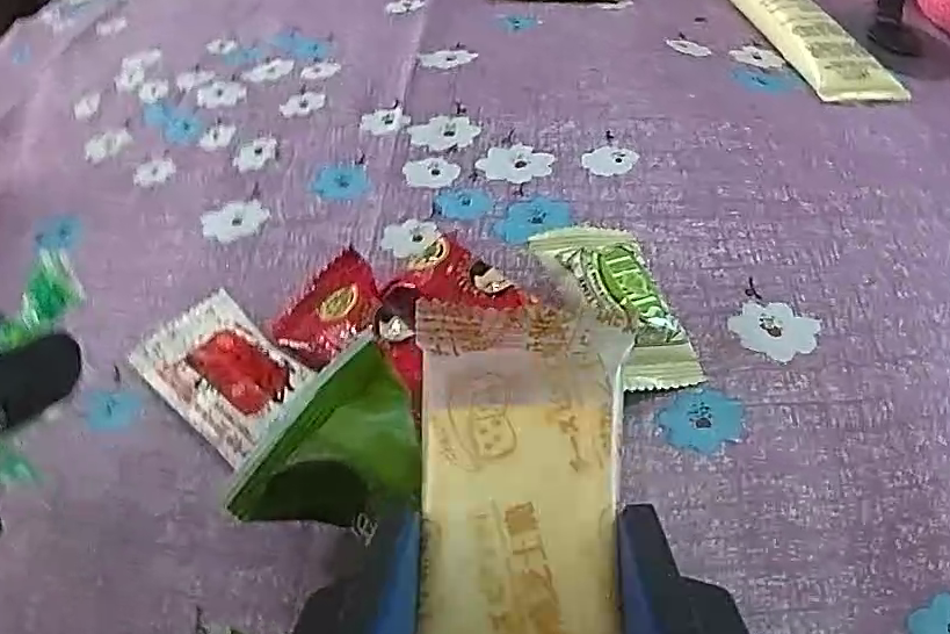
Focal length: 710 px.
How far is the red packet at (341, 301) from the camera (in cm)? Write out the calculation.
True size ≈ 3.2 cm
Edge pixels: (291, 352), (371, 272)
Size in the image = sqrt((371 - 291)^2 + (352 - 272)^2) = 113 px
Depth = focal length * true size / size in the image = 710 * 3.2 / 113 = 20.1 cm
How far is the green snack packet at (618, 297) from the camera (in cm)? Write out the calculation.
True size ≈ 5.7 cm
Edge pixels: (570, 226), (680, 387)
Size in the image = sqrt((680 - 570)^2 + (387 - 226)^2) = 195 px
Depth = focal length * true size / size in the image = 710 * 5.7 / 195 = 20.8 cm
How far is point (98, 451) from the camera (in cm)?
18.1
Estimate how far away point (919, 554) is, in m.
0.153
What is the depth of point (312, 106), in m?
0.295
